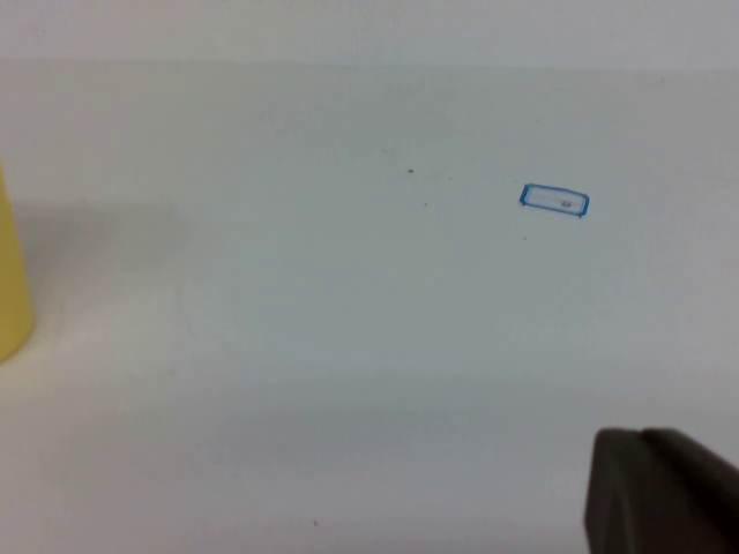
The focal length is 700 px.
Q: Estimate the camera's range to the small blue-outlined rectangle. Give it in meters.
A: 0.394 m
Q: How far off is the spot at pixel <313, 306> from whoever took this picture in meters?
A: 0.329 m
Q: how about the spot at pixel <290, 216>, is it farther than 0.8 m from the camera
Return a boolean.
A: false
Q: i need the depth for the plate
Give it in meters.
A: I don't see any plate in this image.
